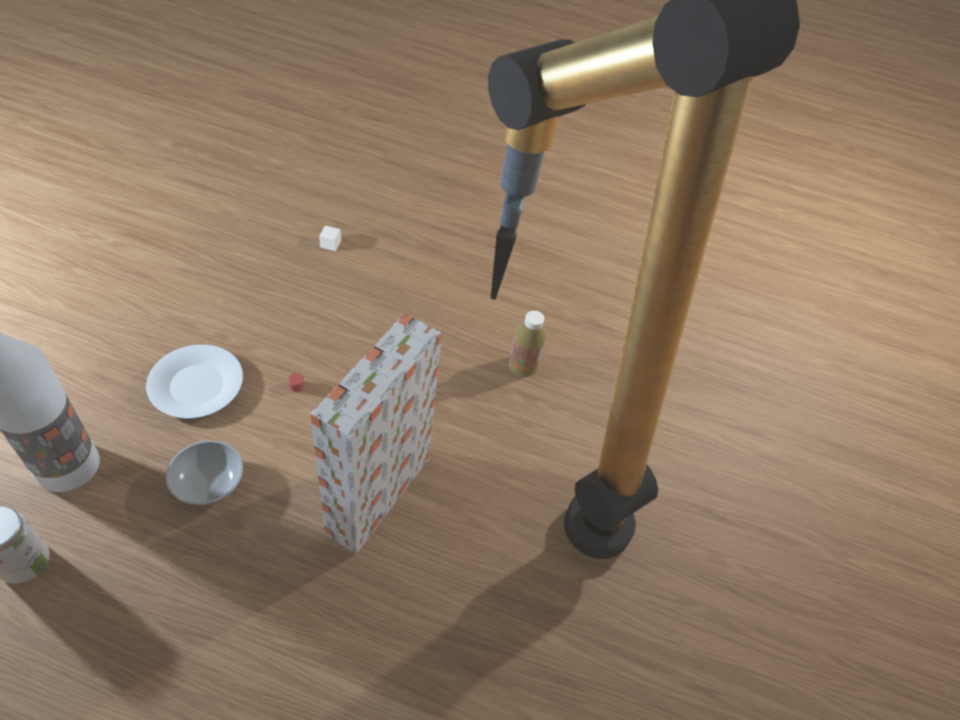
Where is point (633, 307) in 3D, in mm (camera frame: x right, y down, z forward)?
(165, -57, 804)

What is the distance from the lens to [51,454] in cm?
100.5

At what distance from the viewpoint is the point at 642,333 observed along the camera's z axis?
80.5cm

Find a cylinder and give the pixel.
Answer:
(296, 382)

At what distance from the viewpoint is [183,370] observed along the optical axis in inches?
48.18

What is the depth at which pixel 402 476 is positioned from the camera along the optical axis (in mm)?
1086

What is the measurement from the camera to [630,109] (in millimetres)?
1861

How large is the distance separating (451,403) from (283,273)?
1.376ft

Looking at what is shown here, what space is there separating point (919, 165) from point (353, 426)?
5.517 feet

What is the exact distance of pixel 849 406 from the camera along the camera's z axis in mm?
1334

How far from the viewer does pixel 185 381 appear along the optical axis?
1.211m

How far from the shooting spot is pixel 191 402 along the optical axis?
1187 millimetres

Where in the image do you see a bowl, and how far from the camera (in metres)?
(204, 473), 1.113 metres

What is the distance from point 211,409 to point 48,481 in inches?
9.46

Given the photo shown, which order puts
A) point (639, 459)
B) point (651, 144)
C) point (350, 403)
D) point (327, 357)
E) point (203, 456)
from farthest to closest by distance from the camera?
point (651, 144)
point (327, 357)
point (203, 456)
point (639, 459)
point (350, 403)

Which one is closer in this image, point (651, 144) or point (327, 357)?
point (327, 357)

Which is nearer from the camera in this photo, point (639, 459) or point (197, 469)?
point (639, 459)

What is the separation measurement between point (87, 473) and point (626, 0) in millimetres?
1964

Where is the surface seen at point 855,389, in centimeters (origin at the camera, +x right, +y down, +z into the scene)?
(68.4, 5.4, 136.1)
